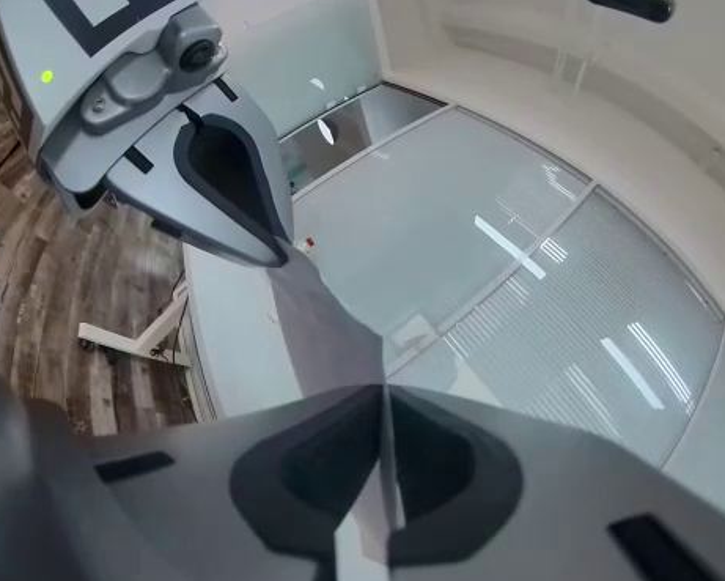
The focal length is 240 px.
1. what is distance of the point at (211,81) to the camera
0.088 m
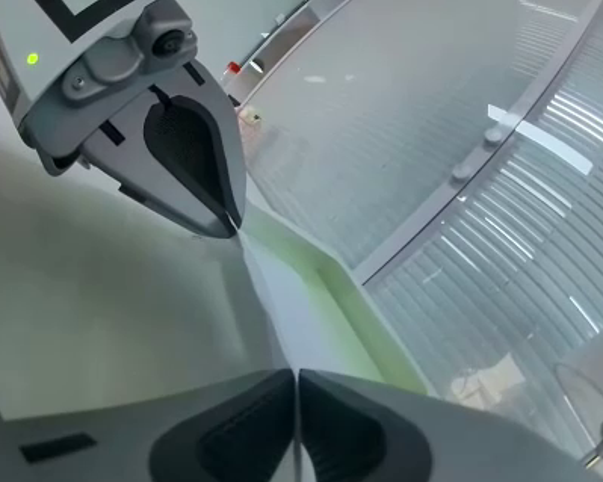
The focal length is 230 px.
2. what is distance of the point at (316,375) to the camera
0.096 m
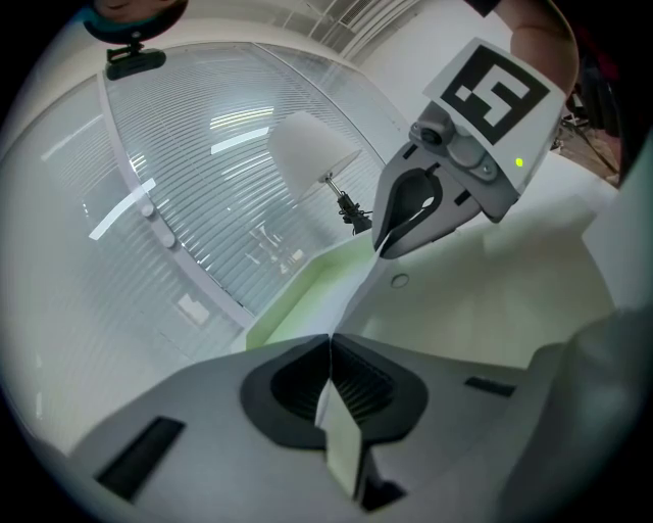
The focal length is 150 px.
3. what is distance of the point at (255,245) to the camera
0.373 m
